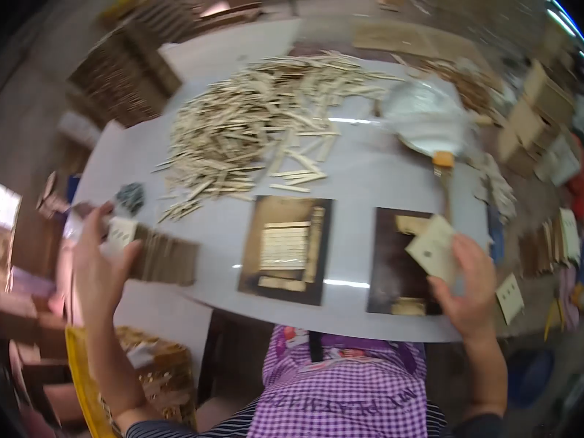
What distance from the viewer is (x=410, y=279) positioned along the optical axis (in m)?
0.330

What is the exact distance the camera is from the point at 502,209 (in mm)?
323

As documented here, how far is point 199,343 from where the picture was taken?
61.0 centimetres

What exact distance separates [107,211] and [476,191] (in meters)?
0.993

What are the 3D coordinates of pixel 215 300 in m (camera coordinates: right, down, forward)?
(-0.149, 0.157, 0.398)

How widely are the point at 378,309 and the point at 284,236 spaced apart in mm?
212

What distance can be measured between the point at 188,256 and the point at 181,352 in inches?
16.56

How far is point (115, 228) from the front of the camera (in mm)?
285

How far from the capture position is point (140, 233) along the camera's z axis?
0.291 meters

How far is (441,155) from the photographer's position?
33.5cm

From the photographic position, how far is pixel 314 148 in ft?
1.525

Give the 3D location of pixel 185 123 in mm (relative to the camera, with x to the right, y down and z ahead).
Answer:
(-310, -283, 562)

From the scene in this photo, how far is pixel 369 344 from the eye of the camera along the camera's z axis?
1.248ft

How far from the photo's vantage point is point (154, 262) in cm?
32.3

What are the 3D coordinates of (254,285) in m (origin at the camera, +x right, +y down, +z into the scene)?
(-0.068, 0.120, 0.394)

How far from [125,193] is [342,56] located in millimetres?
798

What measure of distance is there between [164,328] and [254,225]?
59.2 centimetres

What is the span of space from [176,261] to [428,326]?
0.474 meters
